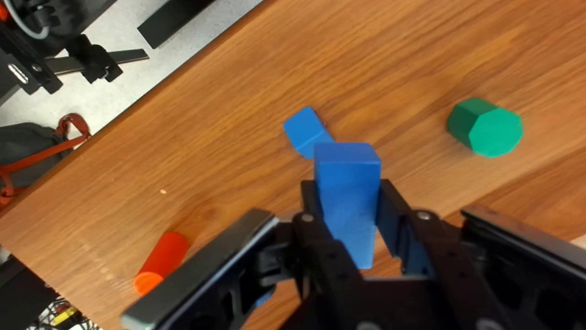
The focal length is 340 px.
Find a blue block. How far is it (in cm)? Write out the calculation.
Position in the image: (306, 131)
Opposite edges: (292, 144), (322, 123)
Size in pixels = sqrt((322 - 292)**2 + (144 - 123)**2) = 37 px
True size ~ 3.0 cm
Depth = focal length * true size / size in pixels = 340 * 3.0 / 37 = 27.6 cm
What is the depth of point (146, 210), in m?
0.33
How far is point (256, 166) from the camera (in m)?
0.31
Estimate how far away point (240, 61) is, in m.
0.28
